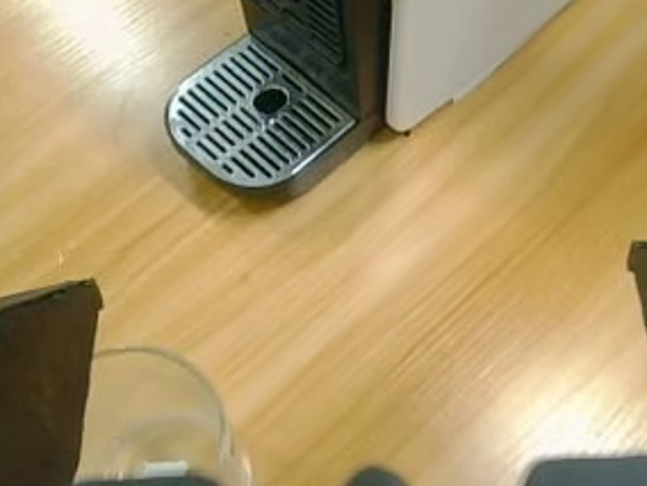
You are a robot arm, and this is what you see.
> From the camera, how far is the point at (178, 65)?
41.6 cm.
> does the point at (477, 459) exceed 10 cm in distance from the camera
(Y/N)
Y.
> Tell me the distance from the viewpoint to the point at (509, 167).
37.5 cm.
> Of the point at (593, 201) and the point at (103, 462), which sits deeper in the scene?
The point at (593, 201).
